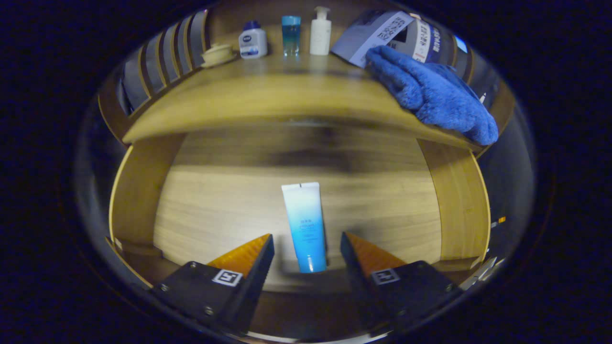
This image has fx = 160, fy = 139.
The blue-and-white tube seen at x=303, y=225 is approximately 3.6 cm in width.
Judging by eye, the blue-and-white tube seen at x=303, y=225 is 16.1 cm from the camera.
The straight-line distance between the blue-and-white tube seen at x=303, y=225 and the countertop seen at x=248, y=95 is 16.8 cm.
